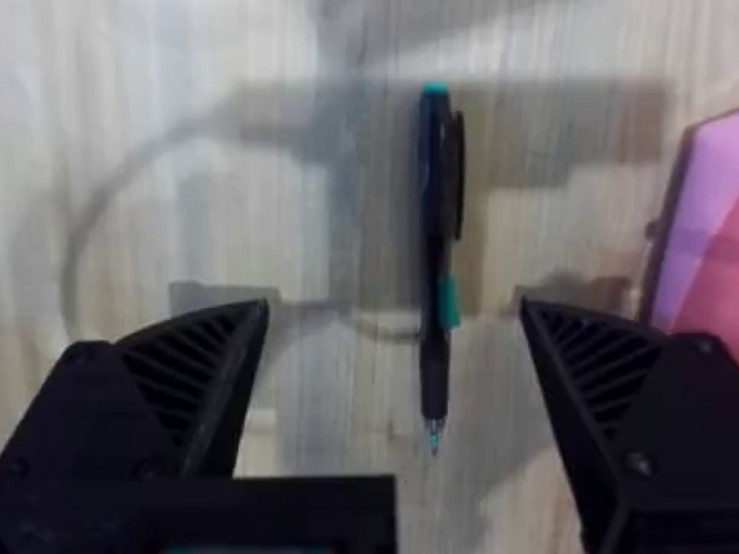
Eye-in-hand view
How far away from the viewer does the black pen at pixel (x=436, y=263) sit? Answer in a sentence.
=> Seen from the camera, the black pen at pixel (x=436, y=263) lies at a depth of 21 cm.
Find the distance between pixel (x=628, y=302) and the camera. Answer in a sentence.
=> Pixel (x=628, y=302) lies at roughly 22 cm from the camera.
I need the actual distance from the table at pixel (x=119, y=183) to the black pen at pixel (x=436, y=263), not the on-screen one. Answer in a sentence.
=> The direct distance between the table at pixel (x=119, y=183) and the black pen at pixel (x=436, y=263) works out to 12 cm.
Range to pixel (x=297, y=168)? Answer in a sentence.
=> Measured from the camera, pixel (x=297, y=168) is 21 cm away.
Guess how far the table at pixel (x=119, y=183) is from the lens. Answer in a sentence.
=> The range from the camera to the table at pixel (x=119, y=183) is 22 cm.
